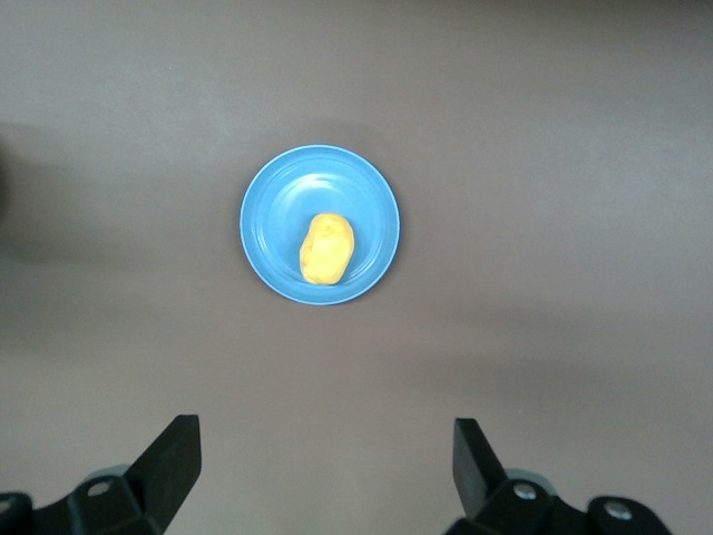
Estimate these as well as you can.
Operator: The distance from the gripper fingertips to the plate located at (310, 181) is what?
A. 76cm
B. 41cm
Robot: B
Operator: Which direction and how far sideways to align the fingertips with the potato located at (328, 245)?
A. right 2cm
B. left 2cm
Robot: B
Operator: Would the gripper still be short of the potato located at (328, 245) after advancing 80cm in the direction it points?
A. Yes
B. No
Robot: B
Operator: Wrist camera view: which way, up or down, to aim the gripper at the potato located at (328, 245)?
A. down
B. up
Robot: B
